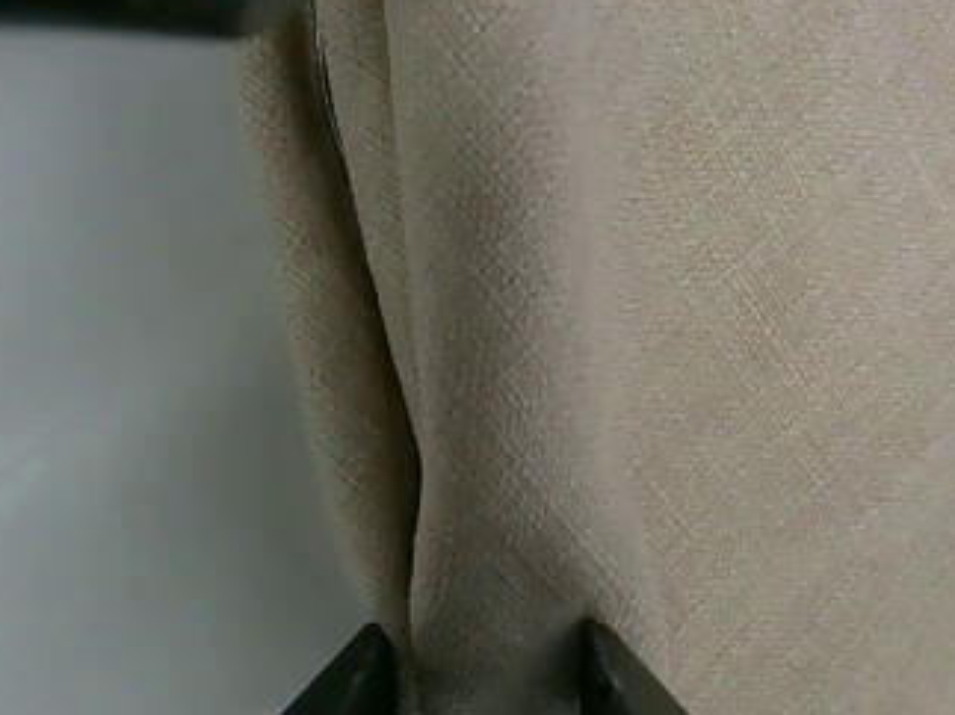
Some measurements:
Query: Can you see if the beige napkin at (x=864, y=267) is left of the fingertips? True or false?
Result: false
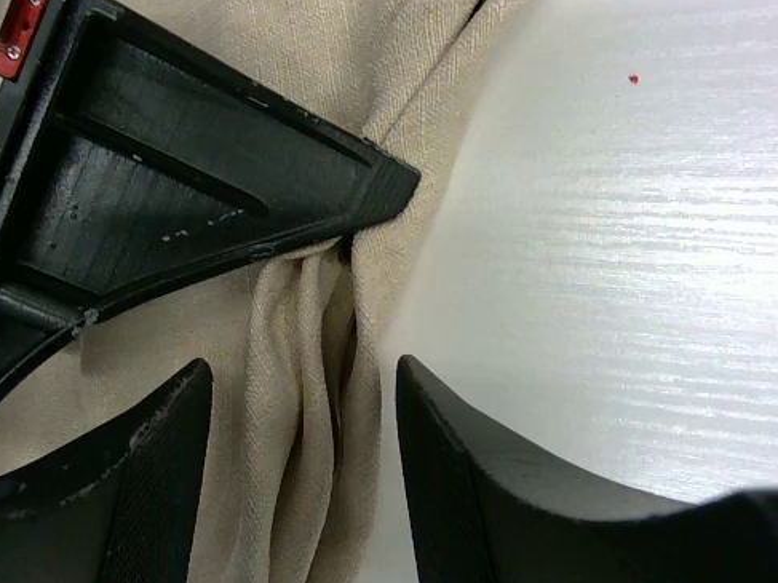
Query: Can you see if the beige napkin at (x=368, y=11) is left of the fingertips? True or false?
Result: false
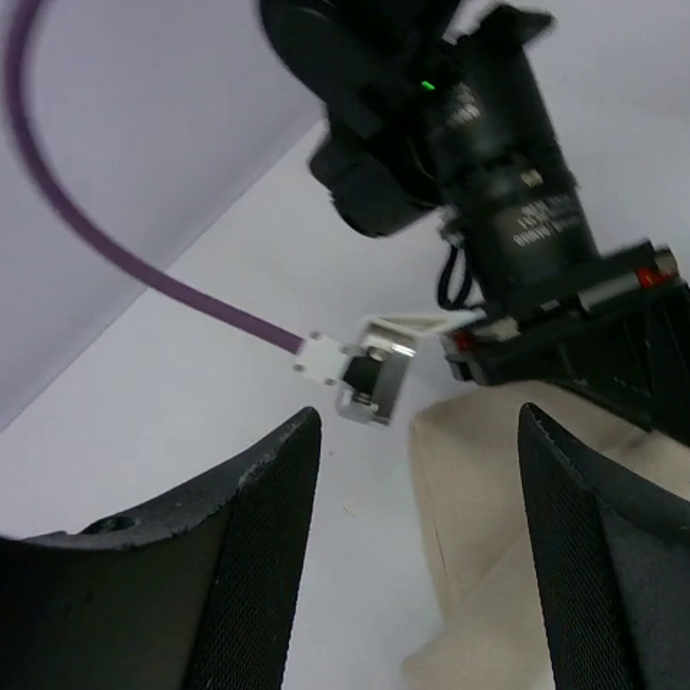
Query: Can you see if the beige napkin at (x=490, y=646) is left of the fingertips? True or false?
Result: false
